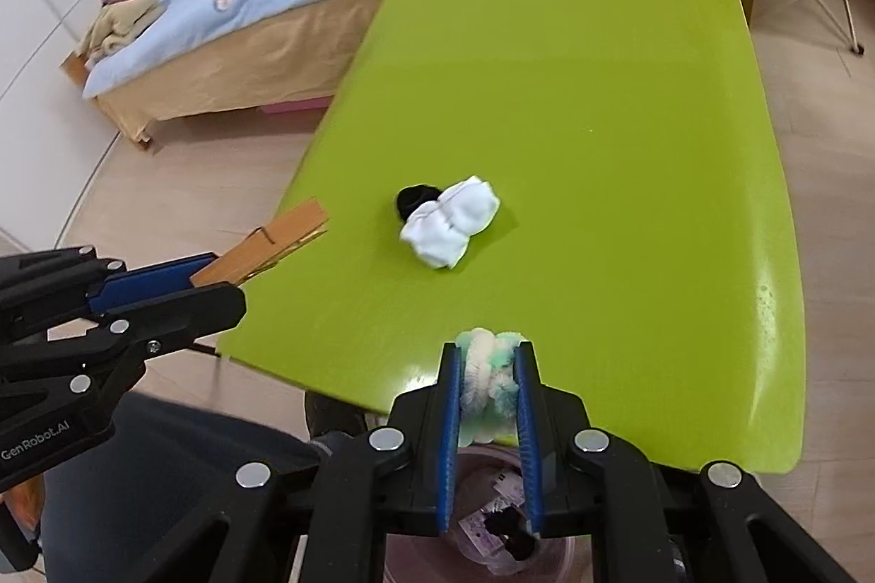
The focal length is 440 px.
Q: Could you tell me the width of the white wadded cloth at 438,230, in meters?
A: 0.039 m
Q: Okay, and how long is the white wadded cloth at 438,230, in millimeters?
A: 69 mm
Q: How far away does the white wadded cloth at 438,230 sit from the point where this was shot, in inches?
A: 11.7 in
